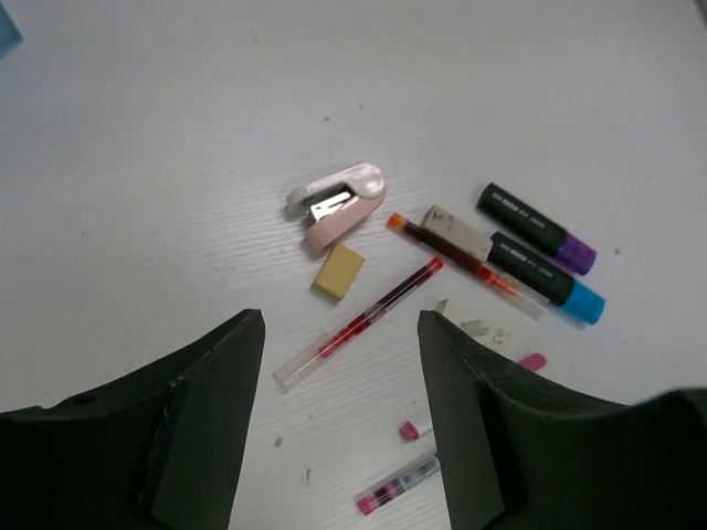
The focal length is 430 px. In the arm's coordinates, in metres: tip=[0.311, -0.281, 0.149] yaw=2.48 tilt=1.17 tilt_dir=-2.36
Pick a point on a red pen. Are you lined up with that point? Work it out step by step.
Red pen: pixel (298, 369)
Where the gripper would land if lowered vertically: (288, 349)
Offset right in the image: about 0.007 m
Offset up in the image: about -0.012 m
Image right, in the arm's axes = (cos(yaw), sin(yaw)) = (cos(2.48), sin(2.48)) = (-0.789, 0.614)
Image up, in the arm's axes = (-sin(yaw), cos(yaw)) = (-0.614, -0.789)
Move = offset right * image right + offset up * image up = 0.007 * (-0.789, 0.614) + (-0.012) * (-0.614, -0.789) = (0.002, 0.014) m
Target = tip + move = (0.311, -0.281) + (0.002, 0.014) = (0.313, -0.267) m
Distance to move = sqrt(0.002^2 + 0.014^2) = 0.014 m
Lined up (within 0.02 m)? 0.014 < 0.02, so yes
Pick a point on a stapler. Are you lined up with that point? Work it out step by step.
Stapler: pixel (337, 201)
Where the gripper would land if lowered vertically: (288, 349)
Offset right in the image: about 0.027 m
Offset up in the image: about 0.096 m
Image right, in the arm's axes = (cos(yaw), sin(yaw)) = (cos(2.48), sin(2.48)) = (-0.789, 0.614)
Image up, in the arm's axes = (-sin(yaw), cos(yaw)) = (-0.614, -0.789)
Move = offset right * image right + offset up * image up = 0.027 * (-0.789, 0.614) + 0.096 * (-0.614, -0.789) = (-0.080, -0.059) m
Target = tip + move = (0.311, -0.281) + (-0.080, -0.059) = (0.231, -0.340) m
Distance to move = sqrt((-0.080)^2 + (-0.059)^2) = 0.099 m
Lined up (within 0.02 m)? 0.099 >= 0.02, so no
